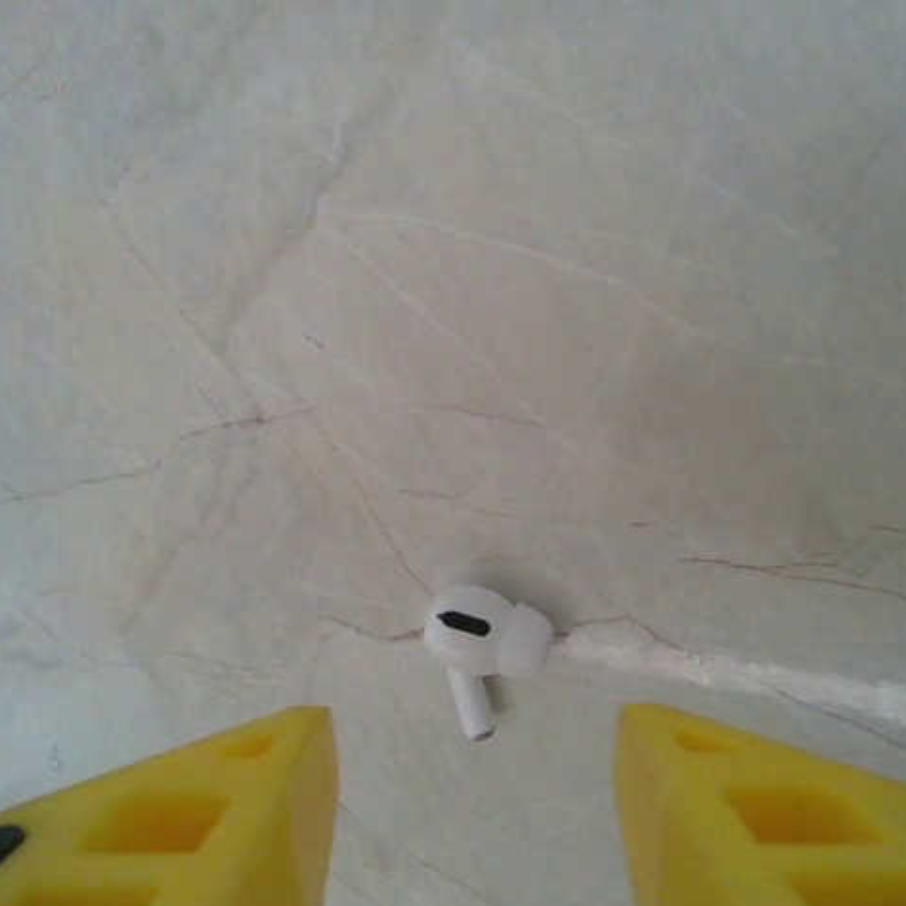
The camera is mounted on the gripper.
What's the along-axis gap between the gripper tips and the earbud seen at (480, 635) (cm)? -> 3.7
